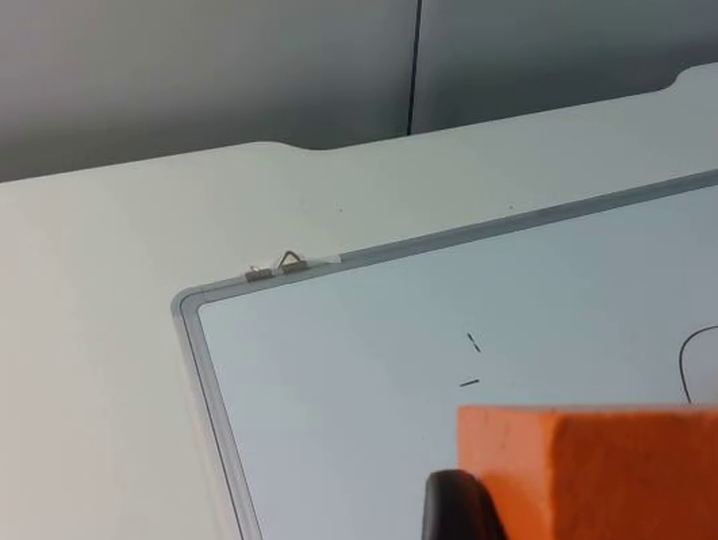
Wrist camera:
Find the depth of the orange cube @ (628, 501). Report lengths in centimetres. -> Somewhere near 9.2 centimetres.
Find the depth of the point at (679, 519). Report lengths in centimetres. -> Somewhere near 9.1 centimetres.
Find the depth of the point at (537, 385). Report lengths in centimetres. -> Somewhere near 52.8 centimetres.
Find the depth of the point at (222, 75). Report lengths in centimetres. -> Somewhere near 72.7 centimetres.
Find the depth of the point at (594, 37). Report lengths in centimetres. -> Somewhere near 80.7 centimetres.
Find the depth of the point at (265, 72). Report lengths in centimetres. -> Somewhere near 73.7 centimetres.
